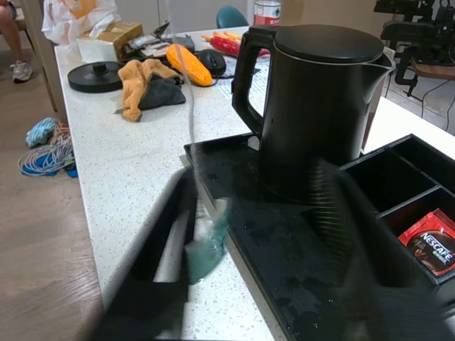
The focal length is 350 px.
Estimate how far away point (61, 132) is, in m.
2.283
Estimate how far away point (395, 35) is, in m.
1.130
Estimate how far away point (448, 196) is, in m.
0.347
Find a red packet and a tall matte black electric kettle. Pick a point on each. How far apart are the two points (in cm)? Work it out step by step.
Red packet: pixel (438, 247), depth ≈ 33.5 cm
Tall matte black electric kettle: pixel (330, 67), depth ≈ 37.2 cm
Gap across the image ≈ 20.8 cm
Depth gap = 37.2 - 33.5 = 3.7 cm
Straight-line distance = √(gap across the image² + depth gap²) = √(20.8² + 3.7²) = 21.1 cm
